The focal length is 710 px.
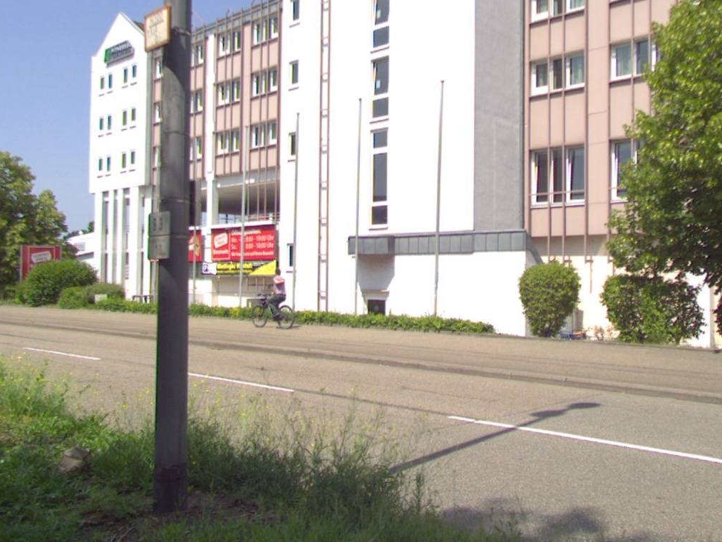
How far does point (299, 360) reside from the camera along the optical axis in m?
15.2

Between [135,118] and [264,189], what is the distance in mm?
12622

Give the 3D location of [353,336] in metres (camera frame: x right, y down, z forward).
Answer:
(-0.18, 1.70, 19.30)

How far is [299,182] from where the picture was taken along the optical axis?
32467 mm

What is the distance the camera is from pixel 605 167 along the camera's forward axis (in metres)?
25.6

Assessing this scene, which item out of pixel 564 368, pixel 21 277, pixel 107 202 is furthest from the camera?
pixel 107 202

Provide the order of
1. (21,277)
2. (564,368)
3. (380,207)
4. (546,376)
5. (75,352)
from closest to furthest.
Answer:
(546,376) → (564,368) → (75,352) → (380,207) → (21,277)

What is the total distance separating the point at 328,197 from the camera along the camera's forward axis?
31.1 meters

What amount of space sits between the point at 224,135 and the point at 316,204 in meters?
13.4

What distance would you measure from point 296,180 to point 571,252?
12835 mm

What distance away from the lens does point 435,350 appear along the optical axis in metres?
15.5

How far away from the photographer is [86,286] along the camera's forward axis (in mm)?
37933

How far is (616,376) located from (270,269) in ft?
94.9

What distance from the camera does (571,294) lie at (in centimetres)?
1722

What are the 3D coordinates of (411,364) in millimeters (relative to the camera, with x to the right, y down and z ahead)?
(927, 1643, 12915)

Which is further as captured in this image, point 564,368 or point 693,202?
point 693,202

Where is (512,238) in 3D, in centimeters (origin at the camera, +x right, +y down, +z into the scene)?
(525, -110, 2437)

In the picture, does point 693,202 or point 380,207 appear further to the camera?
point 380,207

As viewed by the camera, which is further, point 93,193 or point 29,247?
point 93,193

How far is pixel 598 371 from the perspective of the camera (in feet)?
38.7

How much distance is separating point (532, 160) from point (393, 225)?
609 centimetres

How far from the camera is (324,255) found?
31293mm

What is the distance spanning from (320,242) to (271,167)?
939 cm
